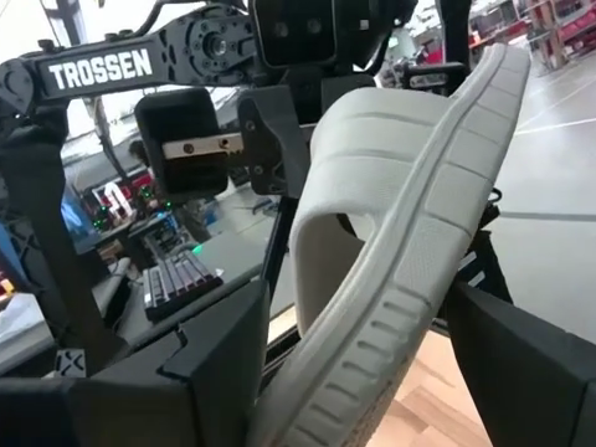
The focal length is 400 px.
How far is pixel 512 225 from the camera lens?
2265mm

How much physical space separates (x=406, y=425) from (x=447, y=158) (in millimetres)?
352

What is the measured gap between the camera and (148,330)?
758mm

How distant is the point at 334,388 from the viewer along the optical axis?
0.253ft

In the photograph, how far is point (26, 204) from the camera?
0.384 meters

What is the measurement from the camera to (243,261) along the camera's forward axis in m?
0.939

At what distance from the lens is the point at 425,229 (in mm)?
86

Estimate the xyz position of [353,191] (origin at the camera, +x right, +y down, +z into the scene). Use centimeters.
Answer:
(1.3, -0.7, 9.3)

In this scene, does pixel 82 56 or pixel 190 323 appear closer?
pixel 190 323

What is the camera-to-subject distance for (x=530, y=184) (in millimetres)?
2638

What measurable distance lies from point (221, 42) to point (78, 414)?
29.5 cm

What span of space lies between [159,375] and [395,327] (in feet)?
0.145

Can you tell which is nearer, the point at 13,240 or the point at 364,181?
the point at 364,181

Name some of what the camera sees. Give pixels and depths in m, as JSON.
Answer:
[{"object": "foam", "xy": [420, 236], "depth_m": 0.085}]

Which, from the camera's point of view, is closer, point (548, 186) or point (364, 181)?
point (364, 181)

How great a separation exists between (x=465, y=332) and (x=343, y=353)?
3.2 centimetres

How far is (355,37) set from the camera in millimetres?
226

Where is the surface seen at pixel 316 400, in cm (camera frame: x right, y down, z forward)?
(0.4, 3.4, 7.7)
